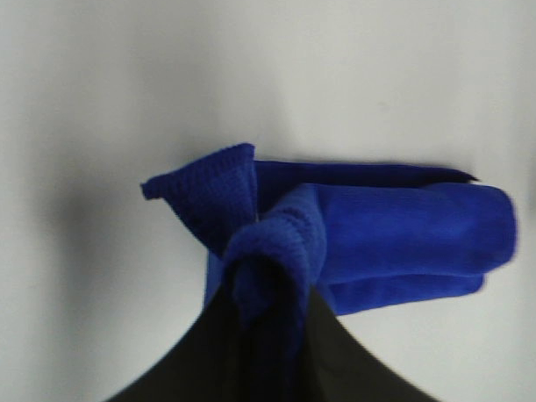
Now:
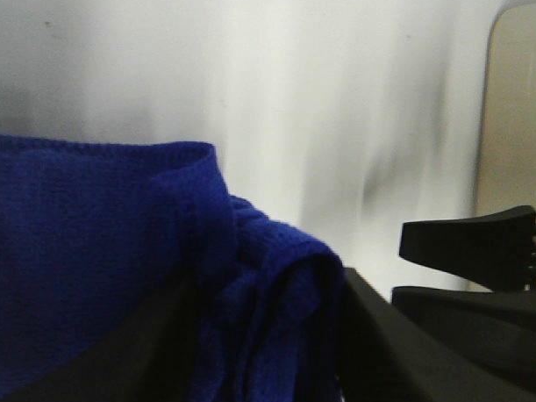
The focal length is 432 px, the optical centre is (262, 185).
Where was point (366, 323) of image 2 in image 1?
on the gripper
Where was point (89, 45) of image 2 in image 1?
[362, 98]
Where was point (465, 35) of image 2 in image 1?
out of view
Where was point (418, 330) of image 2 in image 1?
on the gripper
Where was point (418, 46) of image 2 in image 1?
out of view
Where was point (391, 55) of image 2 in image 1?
out of view
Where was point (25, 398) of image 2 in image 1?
on the gripper
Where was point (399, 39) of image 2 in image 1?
out of view
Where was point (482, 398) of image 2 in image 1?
on the gripper
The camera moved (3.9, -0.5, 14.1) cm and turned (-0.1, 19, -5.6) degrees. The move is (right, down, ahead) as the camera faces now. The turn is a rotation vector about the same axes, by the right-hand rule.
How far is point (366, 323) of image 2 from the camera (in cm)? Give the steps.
In image 1: it moves with the camera, so can't triangulate
Estimated depth ≈ 9.5 cm
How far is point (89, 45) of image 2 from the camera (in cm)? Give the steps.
In image 1: (362, 98)
Lens distortion: small
Corrected for the turn = (362, 98) rotated by (0.1, -19, 5.6) degrees = (225, 102)
Parallax in x = 225 - 89 = 136 px
Pixels from centre = 225 - 262 = -37 px
Depth = (focal length * move right - pixels from centre * move ahead) / parallax = (432 * 3.9 - (-37) * 14.1) / 136 = (1684.8 - (-521.7)) / 136 = 2206.5 / 136 = 16.2 cm
